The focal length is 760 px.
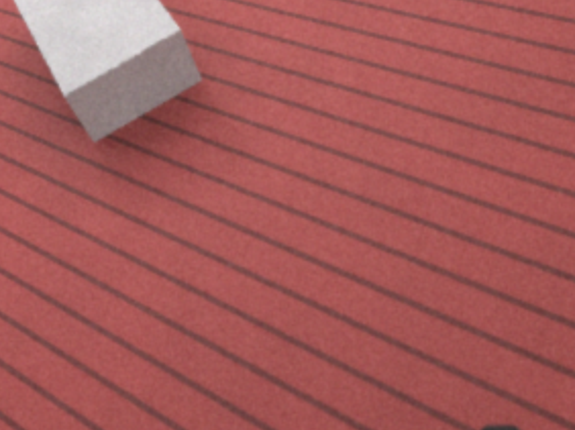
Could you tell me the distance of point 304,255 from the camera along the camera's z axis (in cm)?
20.2

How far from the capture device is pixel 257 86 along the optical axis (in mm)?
240

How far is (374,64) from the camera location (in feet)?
0.77

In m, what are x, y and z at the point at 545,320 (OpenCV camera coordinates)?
(0.058, 0.024, 0.179)

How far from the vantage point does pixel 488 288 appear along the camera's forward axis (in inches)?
7.32

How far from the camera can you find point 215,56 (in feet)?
0.83

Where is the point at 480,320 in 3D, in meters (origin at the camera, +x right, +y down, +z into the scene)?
(0.045, 0.025, 0.182)

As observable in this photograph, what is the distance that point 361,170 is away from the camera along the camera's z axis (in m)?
0.21

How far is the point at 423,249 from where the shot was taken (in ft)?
0.64

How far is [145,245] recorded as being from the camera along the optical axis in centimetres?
21.5
